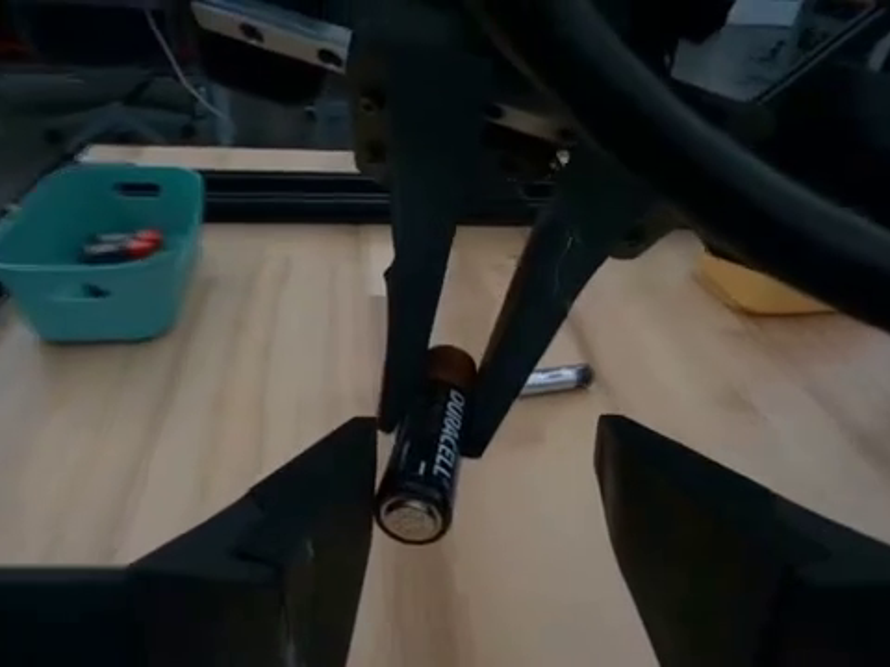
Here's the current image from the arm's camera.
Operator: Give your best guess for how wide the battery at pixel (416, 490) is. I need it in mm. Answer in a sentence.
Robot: The battery at pixel (416, 490) measures 12 mm across.
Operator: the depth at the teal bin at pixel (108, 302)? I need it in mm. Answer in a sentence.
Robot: The estimated depth of the teal bin at pixel (108, 302) from the camera is 352 mm.
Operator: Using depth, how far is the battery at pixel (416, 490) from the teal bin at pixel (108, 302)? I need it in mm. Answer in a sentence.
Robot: Going straight from the battery at pixel (416, 490) to the teal bin at pixel (108, 302) covers 316 mm.
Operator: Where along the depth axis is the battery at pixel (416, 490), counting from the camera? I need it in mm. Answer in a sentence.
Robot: The battery at pixel (416, 490) appears at a camera distance of 101 mm.
